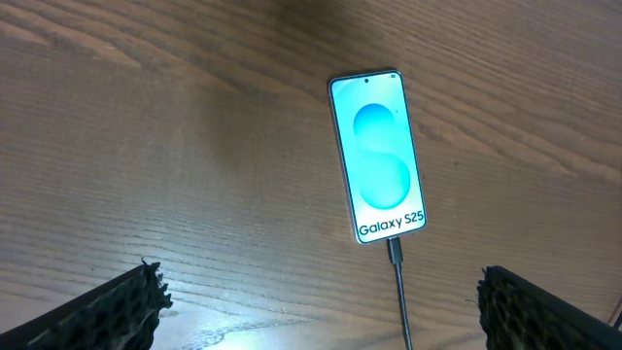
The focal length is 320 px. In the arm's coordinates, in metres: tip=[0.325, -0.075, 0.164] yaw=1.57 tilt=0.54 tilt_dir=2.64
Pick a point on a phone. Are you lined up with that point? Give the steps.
Phone: pixel (367, 93)
Going straight down, the gripper lands at: (254, 217)
Gap right in the picture ≈ 0.094 m
Gap up in the picture ≈ 0.107 m
Picture right, in the arm's axes = (cos(yaw), sin(yaw)) = (cos(1.57), sin(1.57)) = (0.001, 1.000)
Picture up, in the arm's axes = (-sin(yaw), cos(yaw)) = (-1.000, 0.001)
Move = gap right · picture right + gap up · picture up = 0.094 · (0.001, 1.000) + 0.107 · (-1.000, 0.001) = (-0.107, 0.094) m
Target = tip + move = (0.325, -0.075) + (-0.107, 0.094) = (0.218, 0.019) m
Length of the move = √((-0.107)² + 0.094²) = 0.142 m
Lined up (within 0.02 m)? 0.142 ≥ 0.02, so no
